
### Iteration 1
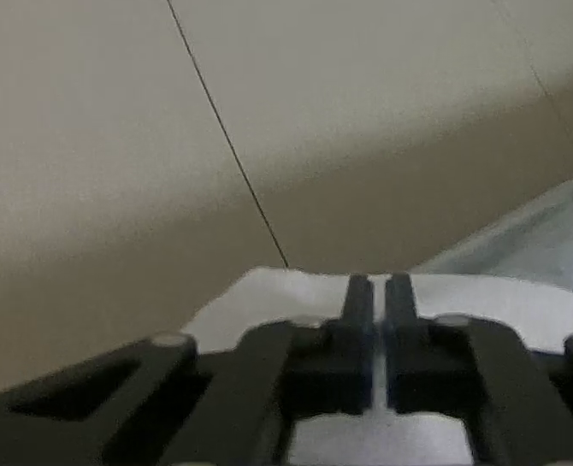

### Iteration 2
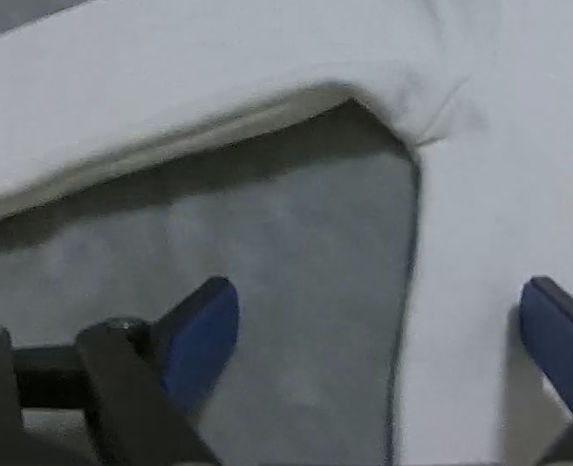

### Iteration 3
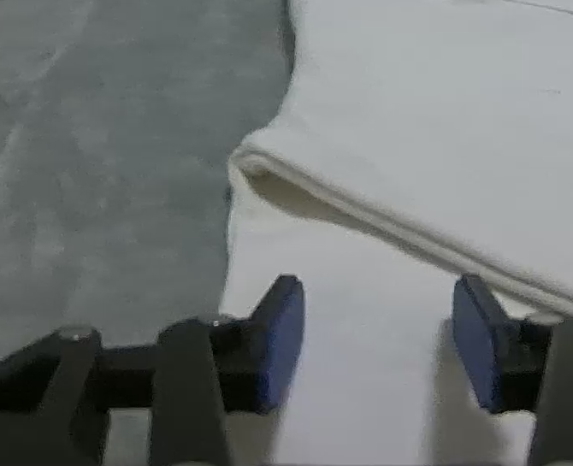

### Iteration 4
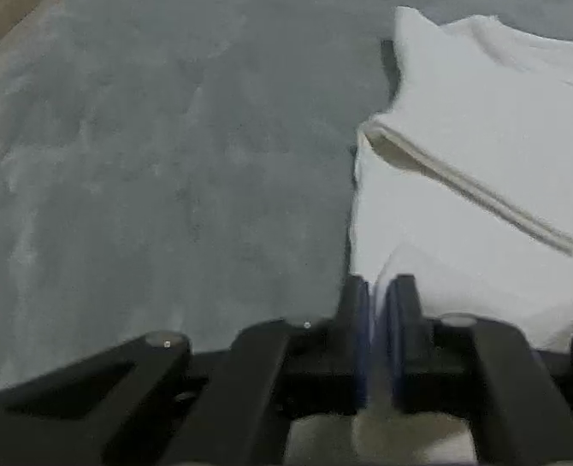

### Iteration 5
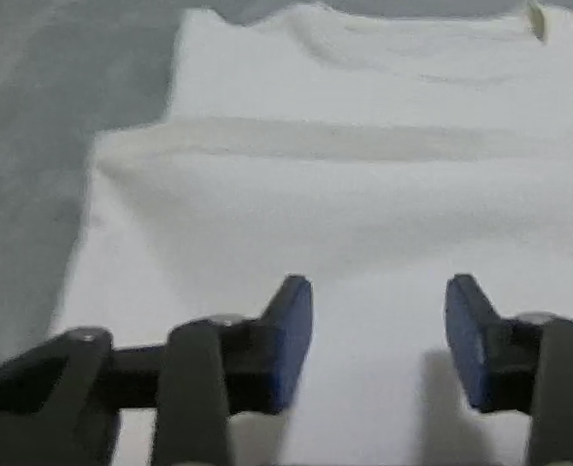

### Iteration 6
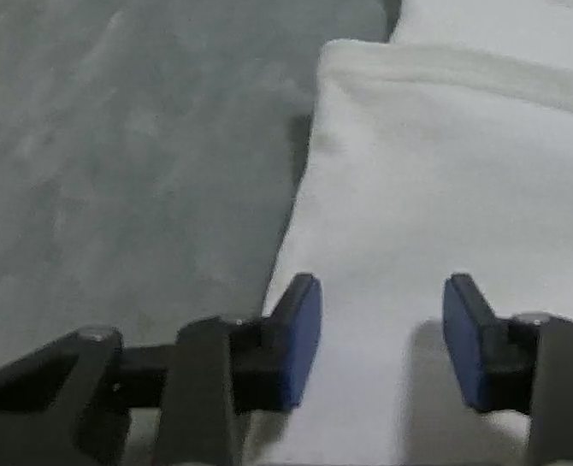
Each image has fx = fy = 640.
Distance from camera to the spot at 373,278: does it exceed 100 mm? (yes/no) Yes
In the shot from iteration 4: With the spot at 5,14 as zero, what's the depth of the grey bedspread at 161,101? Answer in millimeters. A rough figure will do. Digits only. -959
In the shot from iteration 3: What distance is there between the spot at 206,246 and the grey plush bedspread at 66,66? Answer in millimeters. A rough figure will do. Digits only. 131
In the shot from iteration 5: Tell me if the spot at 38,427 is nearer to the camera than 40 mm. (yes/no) No
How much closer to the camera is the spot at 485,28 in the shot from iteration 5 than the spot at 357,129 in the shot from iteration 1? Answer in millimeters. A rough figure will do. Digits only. 460
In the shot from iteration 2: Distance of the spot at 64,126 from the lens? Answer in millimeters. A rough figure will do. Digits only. 184
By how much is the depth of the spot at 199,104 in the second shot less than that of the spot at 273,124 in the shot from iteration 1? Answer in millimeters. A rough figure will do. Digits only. 528
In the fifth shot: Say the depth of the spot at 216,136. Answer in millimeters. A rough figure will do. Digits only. 231
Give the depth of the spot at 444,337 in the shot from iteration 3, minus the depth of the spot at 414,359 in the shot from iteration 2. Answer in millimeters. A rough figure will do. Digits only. 22
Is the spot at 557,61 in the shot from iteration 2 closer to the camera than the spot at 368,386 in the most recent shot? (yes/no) No
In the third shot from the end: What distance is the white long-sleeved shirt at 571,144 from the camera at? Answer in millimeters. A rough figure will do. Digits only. 350
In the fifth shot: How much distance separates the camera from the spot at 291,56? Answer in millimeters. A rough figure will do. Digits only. 291
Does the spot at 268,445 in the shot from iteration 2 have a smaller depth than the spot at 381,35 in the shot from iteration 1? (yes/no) Yes
